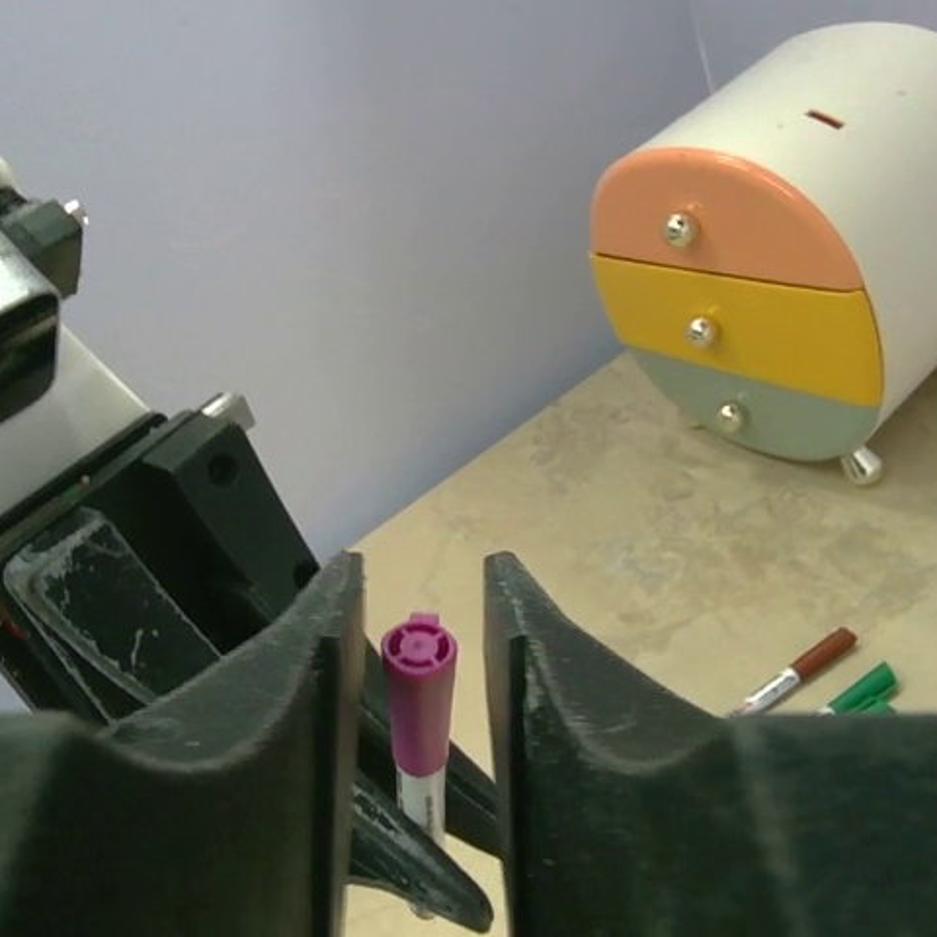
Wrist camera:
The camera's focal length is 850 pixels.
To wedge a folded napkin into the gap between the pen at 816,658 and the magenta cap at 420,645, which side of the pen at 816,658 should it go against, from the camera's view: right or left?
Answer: left
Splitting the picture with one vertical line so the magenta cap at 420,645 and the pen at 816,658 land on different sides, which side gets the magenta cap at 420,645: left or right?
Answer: left
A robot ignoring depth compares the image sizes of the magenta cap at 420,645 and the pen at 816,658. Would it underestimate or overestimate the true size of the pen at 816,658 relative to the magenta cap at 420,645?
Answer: underestimate
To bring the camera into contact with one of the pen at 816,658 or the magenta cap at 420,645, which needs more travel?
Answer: the pen
